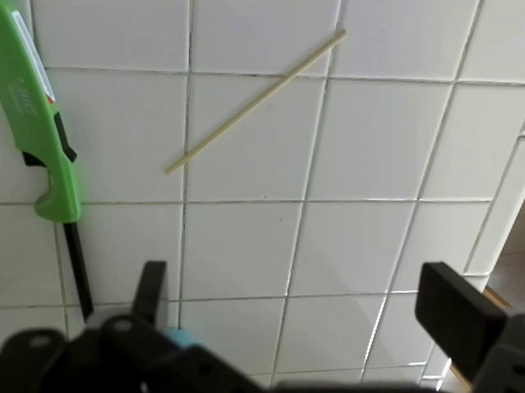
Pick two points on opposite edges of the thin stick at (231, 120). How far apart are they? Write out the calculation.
Physical size ≈ 18.2 cm
Opposite edges: (165, 173), (345, 32)
Size in pixels = √((345 − 165)² + (173 − 32)²) = 229 px
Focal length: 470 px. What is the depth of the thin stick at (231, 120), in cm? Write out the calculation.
Depth = focal length × physical size ÷ size in pixels = 470 × 18.2 ÷ 229 = 37.4 cm
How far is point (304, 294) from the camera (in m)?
0.493
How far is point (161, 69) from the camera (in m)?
0.360
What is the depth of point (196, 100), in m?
0.375
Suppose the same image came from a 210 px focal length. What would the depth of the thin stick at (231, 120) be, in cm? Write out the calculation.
Depth = focal length × physical size ÷ size in pixels = 210 × 18.2 ÷ 229 = 16.7 cm
